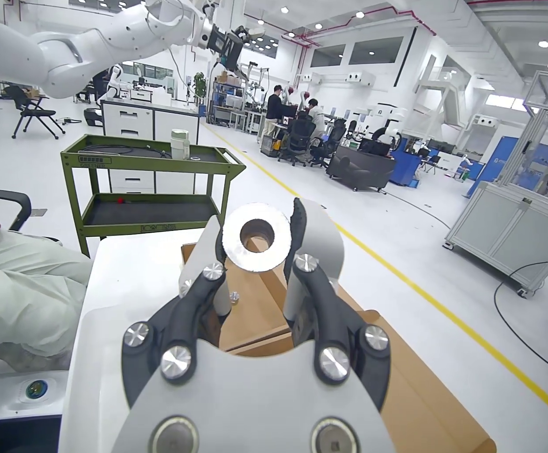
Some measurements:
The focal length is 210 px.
what is distance of the surface at 390,145 to the camera
Answer:
Roughly 3.83m
Say the depth of the surface at 470,156.
Answer:
Roughly 6.42m
Estimate how far from the lens the surface at 469,389 is.
Answer:
Roughly 1.08m
Which is the more faraway one, the surface at 398,205 or the surface at 414,92?
Answer:
The surface at 414,92
Relative to the camera, is the surface at 164,229 farther off than the surface at 421,105? (Y/N)
Answer:
N
need distance the surface at 164,229 to the surface at 421,105
Answer:
Roughly 7.86m
